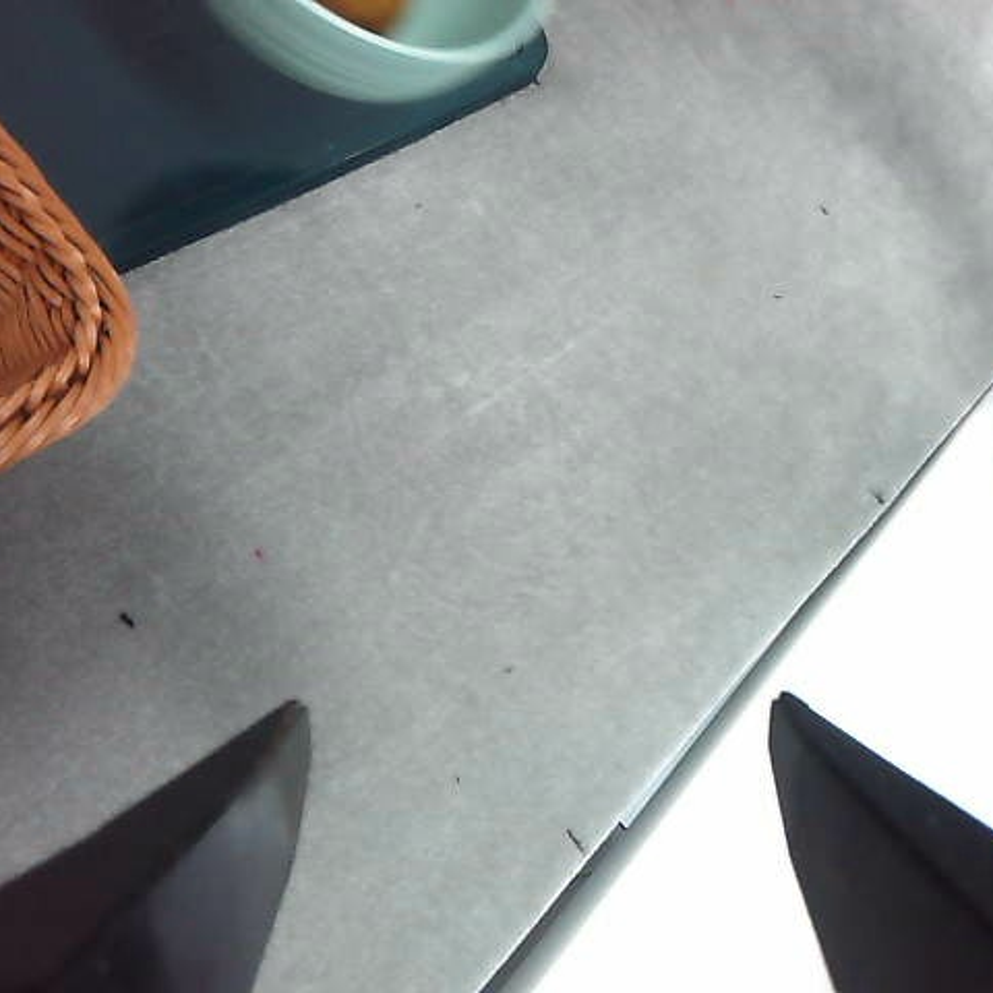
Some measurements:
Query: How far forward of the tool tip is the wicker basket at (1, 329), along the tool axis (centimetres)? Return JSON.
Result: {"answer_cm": 15.7}
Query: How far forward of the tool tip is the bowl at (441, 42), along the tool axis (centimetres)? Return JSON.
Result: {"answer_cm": 26.8}
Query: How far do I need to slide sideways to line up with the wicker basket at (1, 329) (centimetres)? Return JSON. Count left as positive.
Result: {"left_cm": 15.2}
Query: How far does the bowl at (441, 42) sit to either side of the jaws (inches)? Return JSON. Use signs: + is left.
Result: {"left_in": 1.5}
